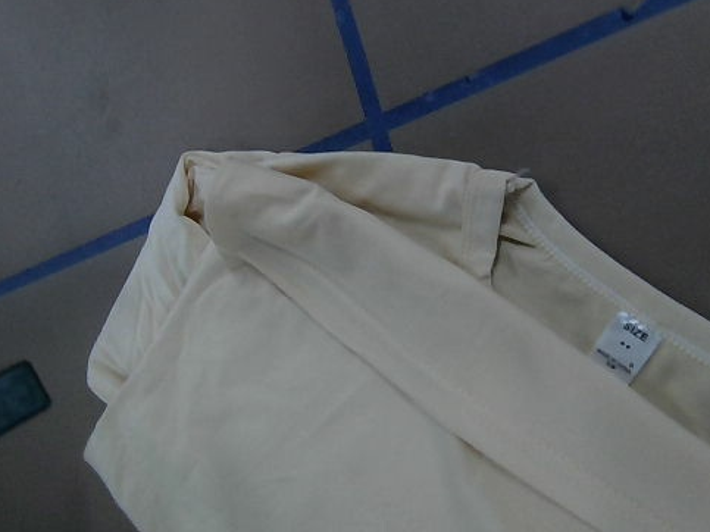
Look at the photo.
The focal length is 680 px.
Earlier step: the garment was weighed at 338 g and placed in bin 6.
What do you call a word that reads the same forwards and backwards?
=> A word that reads the same in both directions is called a palindrome.
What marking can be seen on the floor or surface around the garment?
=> Straight lines cross each other on the surface, like strips of tape.
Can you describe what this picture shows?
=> A rumpled, partly folded garment lies on a flat brownish surface marked with crossing blue lines, with a small dark object at the left edge.
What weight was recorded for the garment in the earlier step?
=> The recorded weight was 338 g.
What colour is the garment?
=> Cream or pale yellow
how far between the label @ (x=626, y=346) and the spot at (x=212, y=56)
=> Roughly 27 cm
